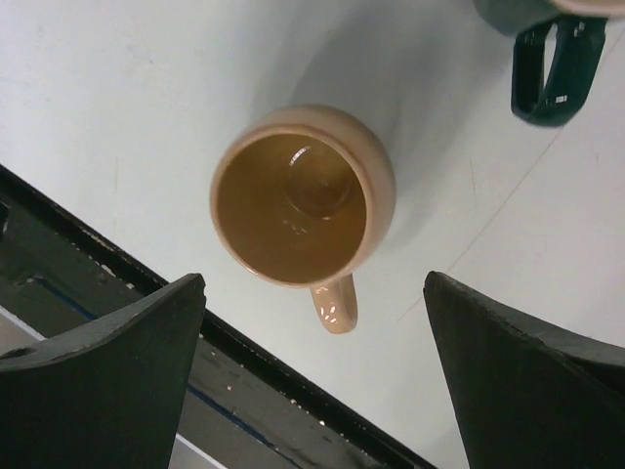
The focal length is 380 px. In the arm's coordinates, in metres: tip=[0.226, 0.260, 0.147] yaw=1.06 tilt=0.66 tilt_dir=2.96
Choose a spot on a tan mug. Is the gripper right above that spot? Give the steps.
Tan mug: at (303, 191)
Going straight down, the gripper lands at: (347, 232)
Error right in the picture ≈ -0.040 m
Error up in the picture ≈ 0.016 m
Picture right, in the arm's axes = (cos(yaw), sin(yaw)) = (cos(1.06), sin(1.06)) = (0.489, 0.872)
Picture up, in the arm's axes = (-sin(yaw), cos(yaw)) = (-0.872, 0.489)
Move = error right * picture right + error up * picture up = -0.040 * (0.489, 0.872) + 0.016 * (-0.872, 0.489) = (-0.034, -0.027) m
Goal = tip + move = (0.226, 0.260) + (-0.034, -0.027) = (0.192, 0.233) m
Length of the move = sqrt((-0.034)^2 + (-0.027)^2) = 0.043 m
Lined up (within 0.02 m)? 0.043 >= 0.02, so no
